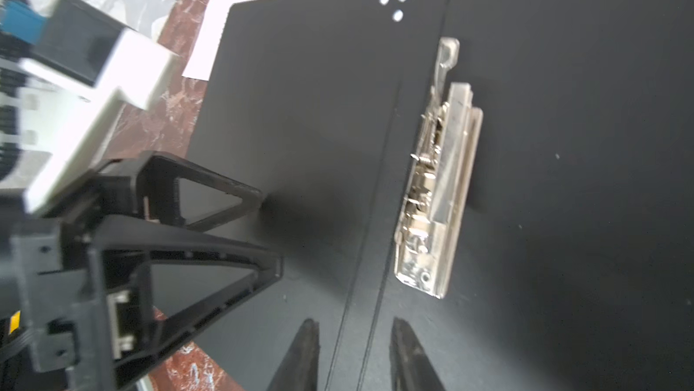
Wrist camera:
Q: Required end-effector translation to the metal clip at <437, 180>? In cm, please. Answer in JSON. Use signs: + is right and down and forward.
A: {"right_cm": 5.0, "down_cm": -0.5, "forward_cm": 8.1}
